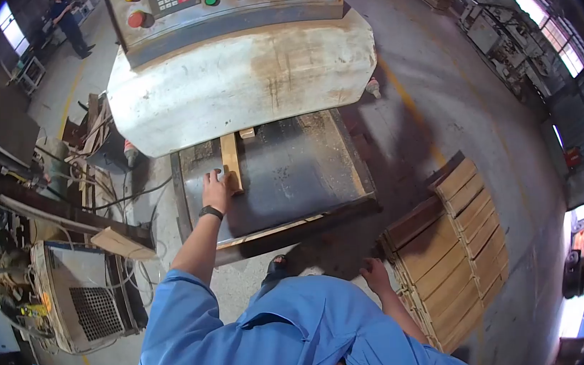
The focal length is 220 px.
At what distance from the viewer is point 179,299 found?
28.1 centimetres

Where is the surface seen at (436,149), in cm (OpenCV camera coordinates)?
(144.9, -33.5, 185.4)

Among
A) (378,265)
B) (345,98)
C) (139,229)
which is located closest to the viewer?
(378,265)

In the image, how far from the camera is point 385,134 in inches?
72.58

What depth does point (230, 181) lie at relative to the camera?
2.251 feet

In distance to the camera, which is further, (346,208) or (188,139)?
(346,208)

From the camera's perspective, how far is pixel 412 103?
6.374 ft

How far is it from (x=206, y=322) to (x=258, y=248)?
446 mm

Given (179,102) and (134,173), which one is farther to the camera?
(134,173)

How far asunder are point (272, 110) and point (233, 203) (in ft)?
1.081

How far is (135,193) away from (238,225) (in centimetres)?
145.0

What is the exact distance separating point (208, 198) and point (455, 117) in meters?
2.753

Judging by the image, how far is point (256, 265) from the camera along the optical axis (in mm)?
1413

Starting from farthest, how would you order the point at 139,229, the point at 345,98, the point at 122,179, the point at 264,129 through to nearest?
the point at 122,179, the point at 139,229, the point at 264,129, the point at 345,98

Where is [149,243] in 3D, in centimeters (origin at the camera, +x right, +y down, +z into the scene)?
(-111.8, 47.2, 141.7)

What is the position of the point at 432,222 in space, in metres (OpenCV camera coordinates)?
(0.957, 0.268, 1.257)

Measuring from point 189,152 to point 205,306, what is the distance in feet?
2.032

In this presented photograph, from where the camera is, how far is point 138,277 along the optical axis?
1364 mm

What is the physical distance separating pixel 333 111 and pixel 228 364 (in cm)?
86.1

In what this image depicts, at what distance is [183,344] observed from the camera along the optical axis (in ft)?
0.580

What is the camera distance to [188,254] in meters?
0.422

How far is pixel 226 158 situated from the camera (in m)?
0.699
